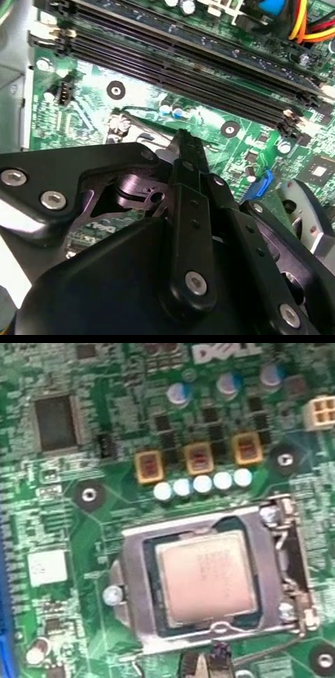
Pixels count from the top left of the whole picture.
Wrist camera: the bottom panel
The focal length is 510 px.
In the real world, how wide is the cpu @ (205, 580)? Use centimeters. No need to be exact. Probably around 3 centimeters.
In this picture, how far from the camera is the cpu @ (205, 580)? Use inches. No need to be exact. About 7 inches.
